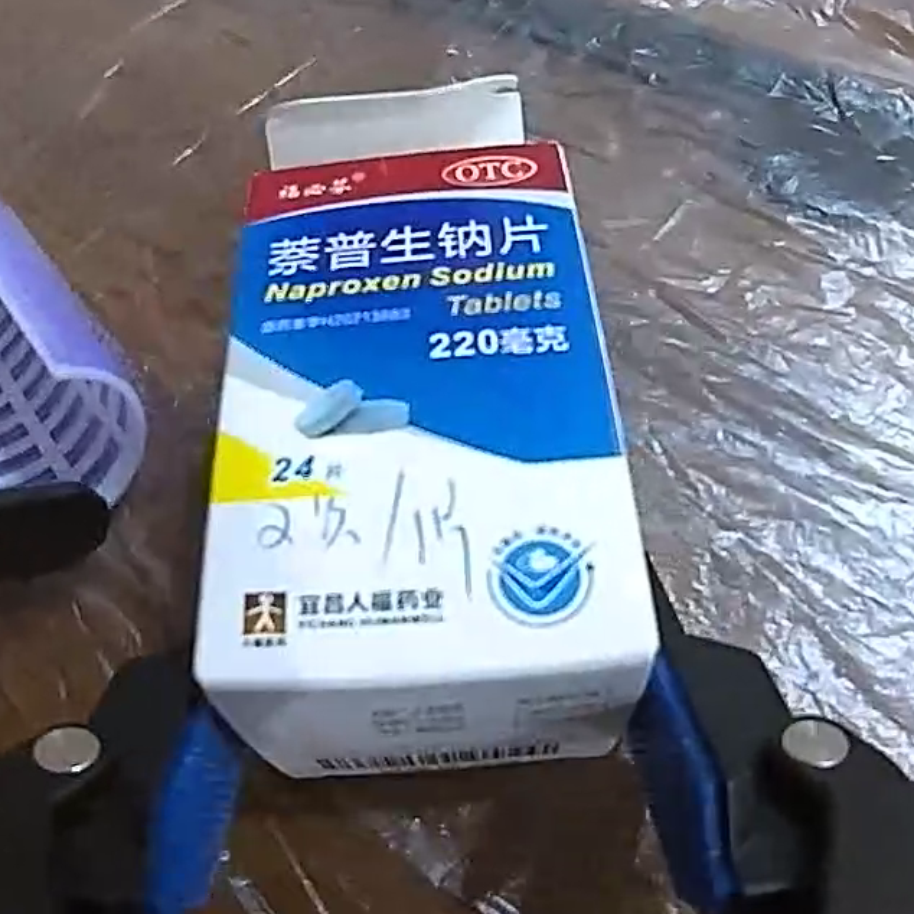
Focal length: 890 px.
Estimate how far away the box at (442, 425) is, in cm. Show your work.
Actual size ≈ 4.4 cm
Edge pixels: (214, 445), (619, 411)
Size in pixels = sqrt((619 - 214)^2 + (445 - 411)^2) = 406 px
Distance from the camera = focal length * actual size / size in pixels = 890 * 4.4 / 406 = 9.6 cm
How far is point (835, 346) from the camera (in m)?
0.15
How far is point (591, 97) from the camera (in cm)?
20.1
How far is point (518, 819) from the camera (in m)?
0.11
